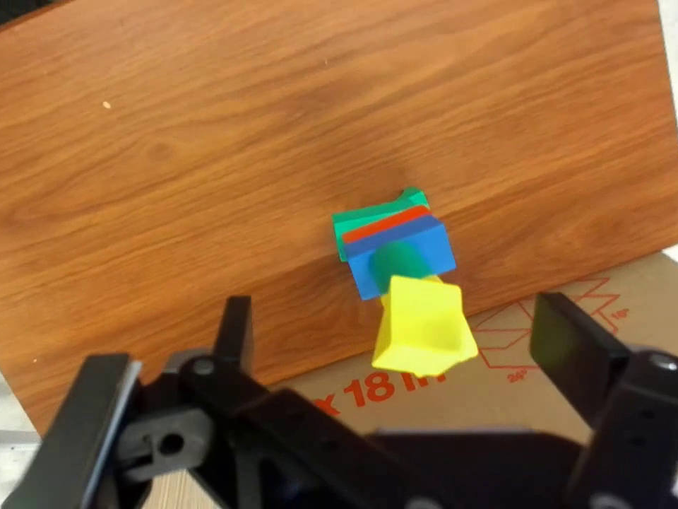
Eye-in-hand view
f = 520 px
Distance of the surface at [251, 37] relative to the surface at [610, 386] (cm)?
About 34 cm, straight-line.
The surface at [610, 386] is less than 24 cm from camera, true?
Yes.
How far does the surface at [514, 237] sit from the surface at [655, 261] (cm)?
It's about 12 cm.
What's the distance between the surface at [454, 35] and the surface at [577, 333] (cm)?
The distance is about 31 cm.
